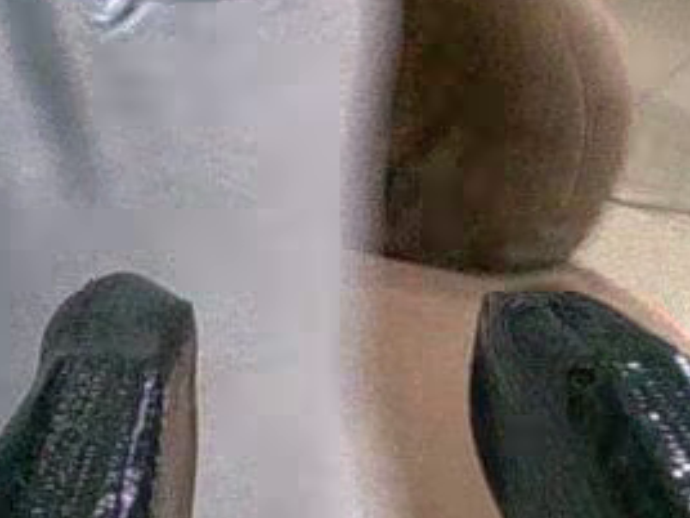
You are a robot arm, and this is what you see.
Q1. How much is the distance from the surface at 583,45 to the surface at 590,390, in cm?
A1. Approximately 70.1 cm.

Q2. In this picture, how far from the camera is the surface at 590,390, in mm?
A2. Maybe 76 mm.

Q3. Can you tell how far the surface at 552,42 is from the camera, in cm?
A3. Looks like 73.5 cm.

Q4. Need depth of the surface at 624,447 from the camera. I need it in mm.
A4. Approximately 71 mm.

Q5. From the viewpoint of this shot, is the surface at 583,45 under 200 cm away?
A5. Yes

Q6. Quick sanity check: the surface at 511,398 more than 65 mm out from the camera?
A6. Yes

